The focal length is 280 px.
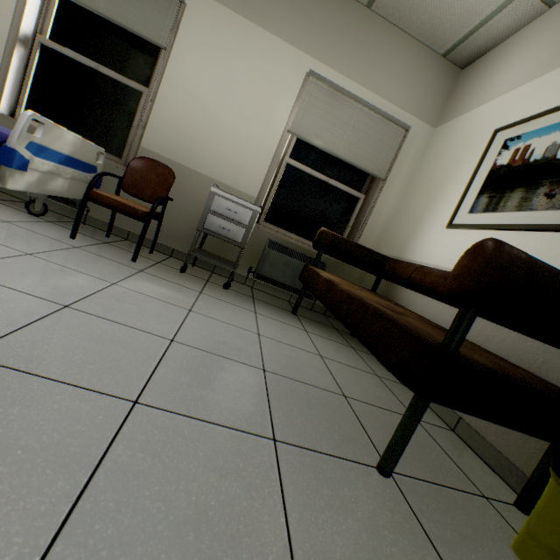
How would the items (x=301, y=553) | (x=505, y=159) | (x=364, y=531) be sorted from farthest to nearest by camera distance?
(x=505, y=159) → (x=364, y=531) → (x=301, y=553)

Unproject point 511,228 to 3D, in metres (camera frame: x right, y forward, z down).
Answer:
(1.56, 1.89, -0.35)

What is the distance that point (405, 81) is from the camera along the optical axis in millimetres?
3213

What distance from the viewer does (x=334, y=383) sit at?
1.71 metres

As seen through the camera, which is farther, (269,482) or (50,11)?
(50,11)

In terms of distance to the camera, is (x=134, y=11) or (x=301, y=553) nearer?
(x=301, y=553)

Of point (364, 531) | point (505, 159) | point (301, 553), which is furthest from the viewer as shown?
point (505, 159)

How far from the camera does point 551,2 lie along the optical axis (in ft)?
7.50

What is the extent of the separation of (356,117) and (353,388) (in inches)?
115

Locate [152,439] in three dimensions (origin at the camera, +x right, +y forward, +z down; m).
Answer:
(-0.37, 0.81, 0.46)

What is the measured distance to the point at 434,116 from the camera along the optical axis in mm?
3334

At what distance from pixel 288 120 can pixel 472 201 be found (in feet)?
6.67

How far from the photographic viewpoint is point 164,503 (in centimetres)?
66

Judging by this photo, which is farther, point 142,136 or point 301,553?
point 142,136

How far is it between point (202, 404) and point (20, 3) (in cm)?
402

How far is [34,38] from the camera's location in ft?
9.06

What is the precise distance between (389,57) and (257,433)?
12.9 feet

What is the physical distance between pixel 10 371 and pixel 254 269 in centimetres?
265

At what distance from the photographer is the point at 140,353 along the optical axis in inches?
47.1

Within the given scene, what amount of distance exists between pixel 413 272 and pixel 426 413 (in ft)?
3.69

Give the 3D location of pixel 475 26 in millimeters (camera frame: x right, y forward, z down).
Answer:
(1904, 2727, -2467)

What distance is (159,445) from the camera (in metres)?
0.80

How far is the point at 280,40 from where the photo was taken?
117 inches
